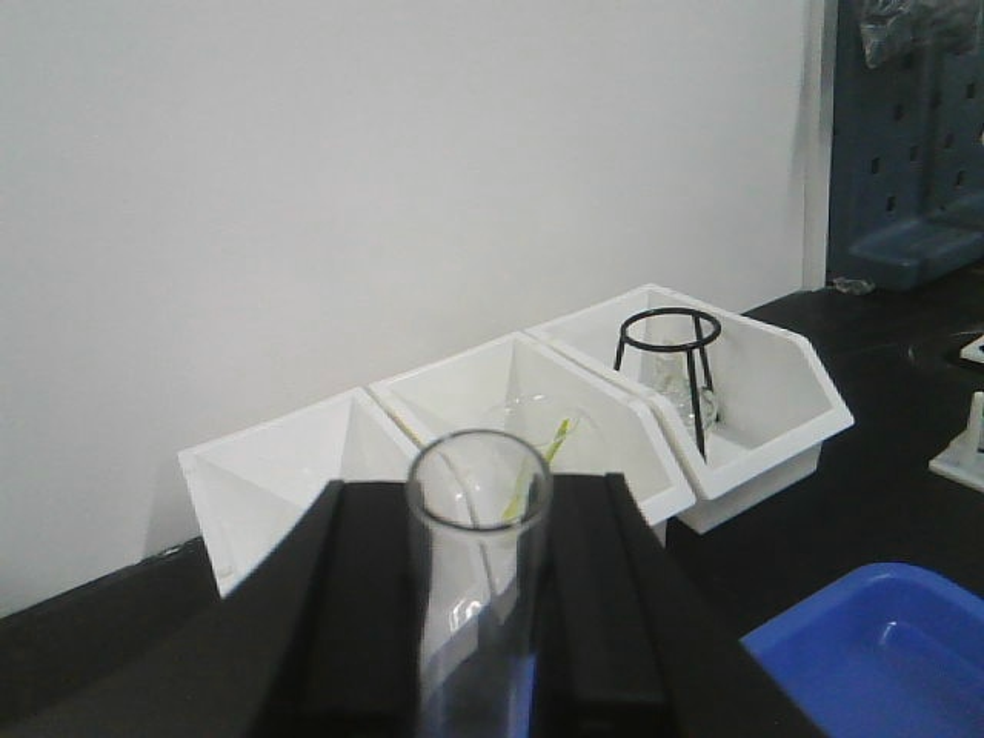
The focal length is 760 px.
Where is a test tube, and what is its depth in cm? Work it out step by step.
Pixel: (478, 577)
Edges: (418, 583), (538, 583)
Size in pixels = 538 - 418 = 120 px
True size ≈ 1.5 cm
Distance = focal length · true size / size in pixels = 760 · 1.5 / 120 = 9.5 cm
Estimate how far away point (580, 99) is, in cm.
73.9
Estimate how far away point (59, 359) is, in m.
0.59
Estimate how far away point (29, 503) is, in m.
0.61
